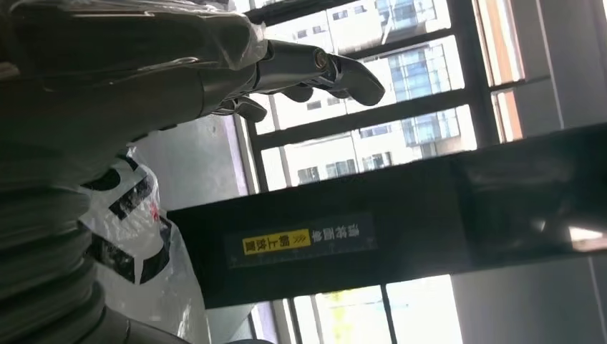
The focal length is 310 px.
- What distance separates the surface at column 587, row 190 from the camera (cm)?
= 33.9
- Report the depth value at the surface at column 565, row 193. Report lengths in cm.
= 34.2
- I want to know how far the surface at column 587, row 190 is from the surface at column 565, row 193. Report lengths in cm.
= 2.2
